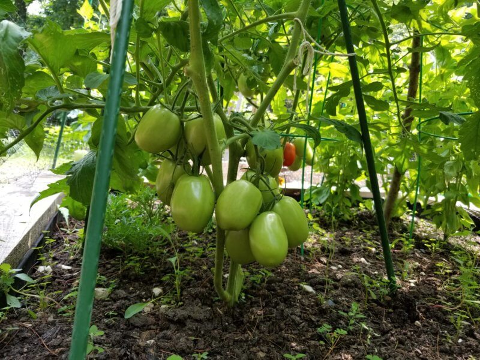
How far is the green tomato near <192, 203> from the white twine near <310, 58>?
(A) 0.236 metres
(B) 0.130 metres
(A)
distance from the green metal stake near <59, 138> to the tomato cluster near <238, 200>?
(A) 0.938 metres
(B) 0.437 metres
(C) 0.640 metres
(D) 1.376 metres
(D)
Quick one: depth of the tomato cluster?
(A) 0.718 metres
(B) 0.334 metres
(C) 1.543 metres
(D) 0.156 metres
(A)
